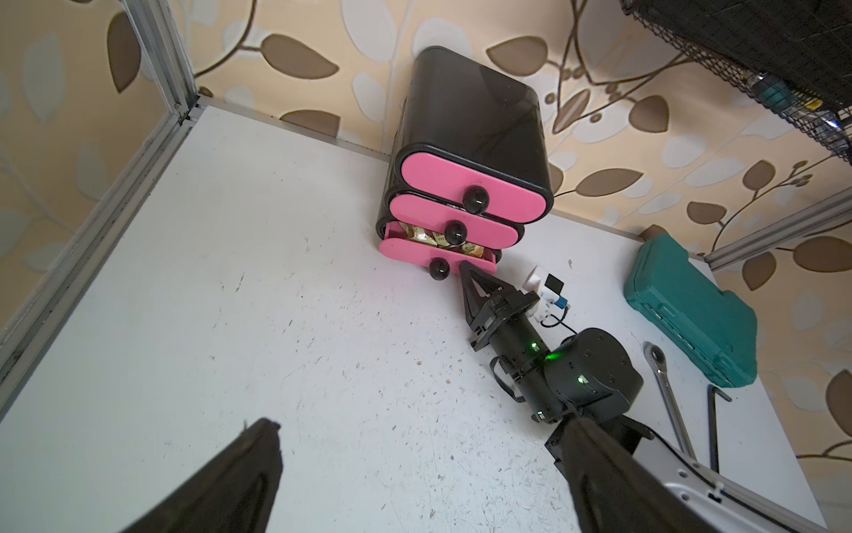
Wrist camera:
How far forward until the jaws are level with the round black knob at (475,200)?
About 26.3cm along the axis.
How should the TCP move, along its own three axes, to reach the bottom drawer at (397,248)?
Move 3.8cm left, 8.2cm down and 32.2cm forward.
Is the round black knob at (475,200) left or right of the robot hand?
I'm going with right.
